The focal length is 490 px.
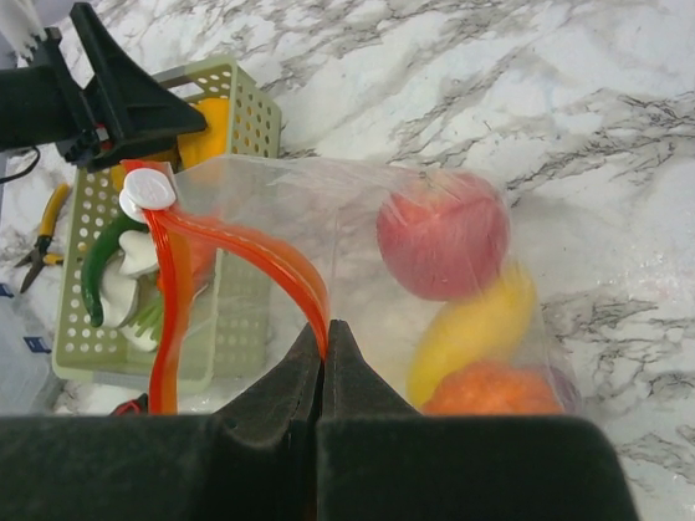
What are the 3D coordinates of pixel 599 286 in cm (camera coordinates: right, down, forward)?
(17.8, 1.9, 34.2)

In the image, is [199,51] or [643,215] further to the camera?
[199,51]

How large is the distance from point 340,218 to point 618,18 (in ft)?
0.88

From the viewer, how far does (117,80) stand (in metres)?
0.37

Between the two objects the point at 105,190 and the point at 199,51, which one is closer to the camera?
the point at 105,190

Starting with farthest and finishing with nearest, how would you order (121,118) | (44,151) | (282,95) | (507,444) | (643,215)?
(44,151)
(282,95)
(121,118)
(643,215)
(507,444)

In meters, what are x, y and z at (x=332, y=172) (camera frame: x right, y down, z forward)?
(-0.014, -0.082, 0.456)

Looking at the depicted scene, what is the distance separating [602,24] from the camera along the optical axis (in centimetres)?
37.3

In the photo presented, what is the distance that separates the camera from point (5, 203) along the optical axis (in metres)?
0.72

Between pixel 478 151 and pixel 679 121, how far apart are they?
0.459 feet

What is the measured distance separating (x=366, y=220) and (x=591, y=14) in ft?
0.79

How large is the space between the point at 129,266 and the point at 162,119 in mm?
153

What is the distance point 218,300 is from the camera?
0.39 m

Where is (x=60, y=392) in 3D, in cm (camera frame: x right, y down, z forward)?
(-35.2, 16.2, 59.1)

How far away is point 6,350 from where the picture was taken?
588 millimetres

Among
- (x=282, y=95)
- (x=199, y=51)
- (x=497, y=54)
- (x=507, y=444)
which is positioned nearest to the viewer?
(x=507, y=444)

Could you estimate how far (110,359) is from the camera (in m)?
0.51

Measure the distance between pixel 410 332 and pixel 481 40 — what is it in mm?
255

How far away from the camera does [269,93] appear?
1.696 feet

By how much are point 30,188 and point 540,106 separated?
68.2 cm

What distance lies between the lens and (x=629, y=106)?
0.35 meters

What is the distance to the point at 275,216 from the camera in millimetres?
450
